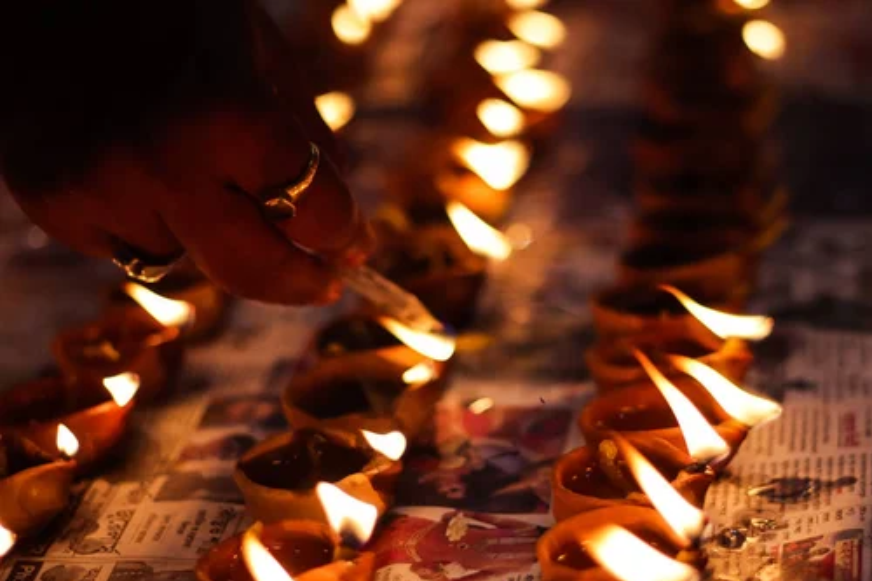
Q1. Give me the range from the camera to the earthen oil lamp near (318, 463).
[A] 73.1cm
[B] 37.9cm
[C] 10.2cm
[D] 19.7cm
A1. [A]

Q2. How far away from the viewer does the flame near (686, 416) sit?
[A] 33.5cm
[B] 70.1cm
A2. [B]

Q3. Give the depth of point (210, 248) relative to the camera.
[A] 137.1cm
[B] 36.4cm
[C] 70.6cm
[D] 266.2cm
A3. [C]

